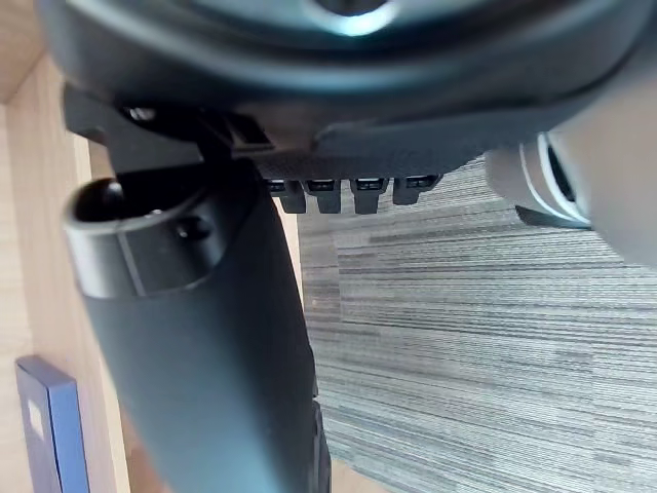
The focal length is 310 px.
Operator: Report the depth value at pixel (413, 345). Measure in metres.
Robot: roughly 0.677 metres
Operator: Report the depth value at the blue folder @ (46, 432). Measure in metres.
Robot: roughly 0.508 metres
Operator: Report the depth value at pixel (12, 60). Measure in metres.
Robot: roughly 0.448 metres
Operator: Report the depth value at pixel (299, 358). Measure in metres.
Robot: roughly 0.076 metres
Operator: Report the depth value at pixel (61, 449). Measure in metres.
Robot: roughly 0.491 metres
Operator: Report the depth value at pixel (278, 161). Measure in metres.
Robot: roughly 0.070 metres
